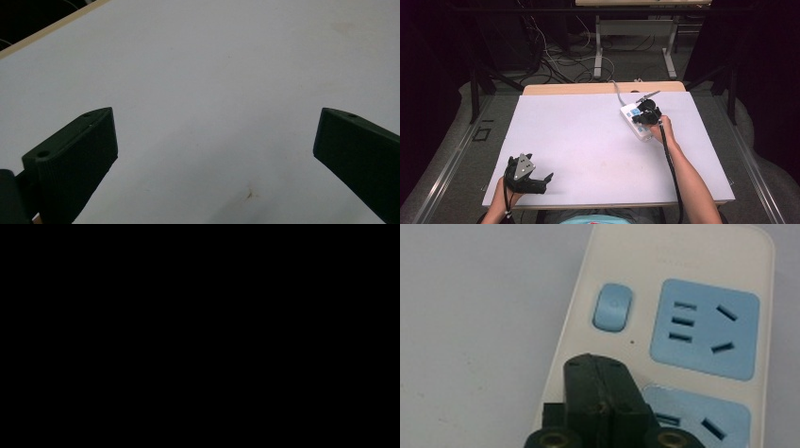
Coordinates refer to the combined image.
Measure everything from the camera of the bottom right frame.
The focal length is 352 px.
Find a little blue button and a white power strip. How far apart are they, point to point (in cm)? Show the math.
Little blue button: pixel (612, 307), depth ~ 12.4 cm
White power strip: pixel (671, 310), depth ~ 12.3 cm
Difference across the image ~ 2.1 cm
Depth difference = 12.4 - 12.3 = 0.1 cm
Distance = sqrt(difference across the image**2 + depth difference**2) = sqrt(2.1**2 + 0.1**2) = 2.1 cm
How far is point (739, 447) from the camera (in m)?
0.10
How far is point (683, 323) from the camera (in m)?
0.12
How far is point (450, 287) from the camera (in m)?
0.17
